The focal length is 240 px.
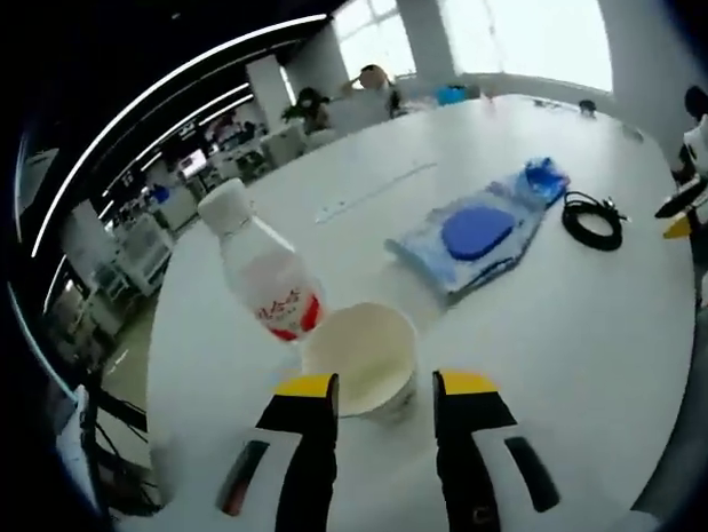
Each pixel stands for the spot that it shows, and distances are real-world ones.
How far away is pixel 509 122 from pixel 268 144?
270.8 centimetres

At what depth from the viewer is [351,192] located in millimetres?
478

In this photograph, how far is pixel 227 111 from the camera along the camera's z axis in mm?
3977

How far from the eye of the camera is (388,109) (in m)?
1.58

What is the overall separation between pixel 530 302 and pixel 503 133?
61.4 centimetres

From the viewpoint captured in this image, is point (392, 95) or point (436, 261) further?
point (392, 95)

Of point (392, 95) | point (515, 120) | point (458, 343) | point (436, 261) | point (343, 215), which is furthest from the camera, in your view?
point (392, 95)

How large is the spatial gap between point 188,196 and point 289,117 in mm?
2251

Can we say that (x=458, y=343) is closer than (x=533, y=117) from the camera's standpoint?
Yes

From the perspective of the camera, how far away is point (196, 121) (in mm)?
2169

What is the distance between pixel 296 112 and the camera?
2.88 metres

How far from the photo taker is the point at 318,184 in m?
0.58

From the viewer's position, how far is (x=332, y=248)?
35.5 cm

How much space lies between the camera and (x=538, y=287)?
194mm

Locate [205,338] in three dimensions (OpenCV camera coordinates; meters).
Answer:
(-0.231, 0.107, 0.311)

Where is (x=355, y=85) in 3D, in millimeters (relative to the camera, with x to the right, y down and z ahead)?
(-36, -1605, 1724)

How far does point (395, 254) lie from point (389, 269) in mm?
25
